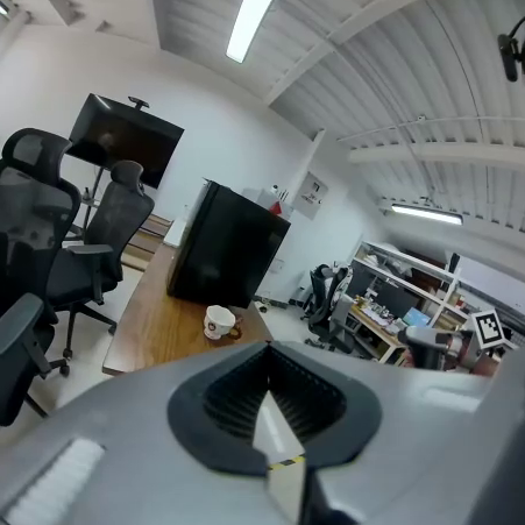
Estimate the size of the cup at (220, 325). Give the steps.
Actual size ≈ 11.1 cm
Opposite edges: (220, 306), (220, 338)
Apparent size = 338 - 306 = 32 px
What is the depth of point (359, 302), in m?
2.281
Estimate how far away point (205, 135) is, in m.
1.890
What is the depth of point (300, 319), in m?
2.882
